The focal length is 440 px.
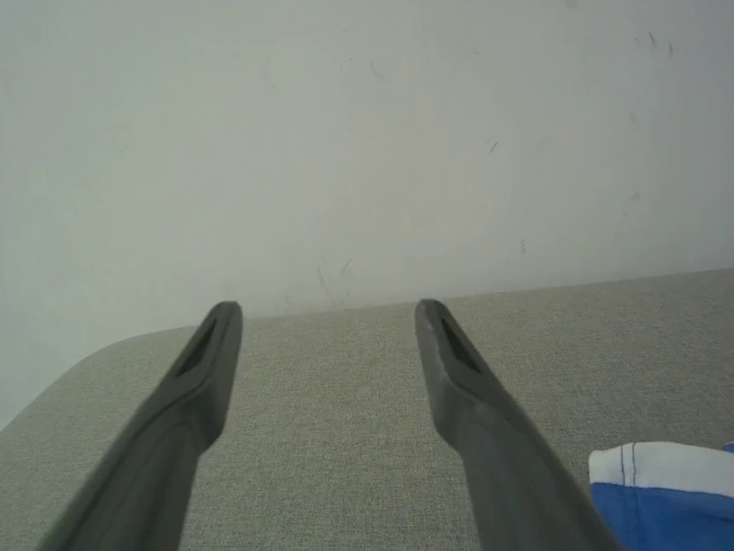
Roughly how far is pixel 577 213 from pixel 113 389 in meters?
0.528

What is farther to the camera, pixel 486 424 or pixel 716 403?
pixel 716 403

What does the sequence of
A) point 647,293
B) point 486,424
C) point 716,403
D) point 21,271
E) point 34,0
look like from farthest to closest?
1. point 21,271
2. point 34,0
3. point 647,293
4. point 716,403
5. point 486,424

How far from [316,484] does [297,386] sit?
0.103 metres

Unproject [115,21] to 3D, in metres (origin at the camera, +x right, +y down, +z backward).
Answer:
(-0.275, -0.278, -0.445)

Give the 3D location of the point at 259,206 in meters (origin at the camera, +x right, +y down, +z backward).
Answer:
(-0.136, -0.087, -0.543)

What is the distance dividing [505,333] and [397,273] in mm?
235

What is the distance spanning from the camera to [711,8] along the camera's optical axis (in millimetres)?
409

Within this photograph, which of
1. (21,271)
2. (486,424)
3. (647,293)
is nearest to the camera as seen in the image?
(486,424)

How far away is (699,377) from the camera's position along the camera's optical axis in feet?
0.901

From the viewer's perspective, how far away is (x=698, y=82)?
17.40 inches

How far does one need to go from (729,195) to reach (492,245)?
0.265 meters

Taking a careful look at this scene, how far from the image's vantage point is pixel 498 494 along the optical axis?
6.6 cm

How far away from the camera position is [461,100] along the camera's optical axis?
0.468 m

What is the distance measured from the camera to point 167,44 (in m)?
0.455

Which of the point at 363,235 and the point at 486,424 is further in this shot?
the point at 363,235

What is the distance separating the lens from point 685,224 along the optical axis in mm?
517

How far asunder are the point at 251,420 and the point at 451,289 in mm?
335

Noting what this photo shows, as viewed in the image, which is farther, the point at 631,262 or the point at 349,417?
the point at 631,262

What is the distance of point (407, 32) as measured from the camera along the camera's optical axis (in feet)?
1.438

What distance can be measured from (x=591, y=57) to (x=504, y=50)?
88 mm

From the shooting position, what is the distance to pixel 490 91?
1.514 feet

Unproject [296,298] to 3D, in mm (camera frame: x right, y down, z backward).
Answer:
(-99, 32, -610)
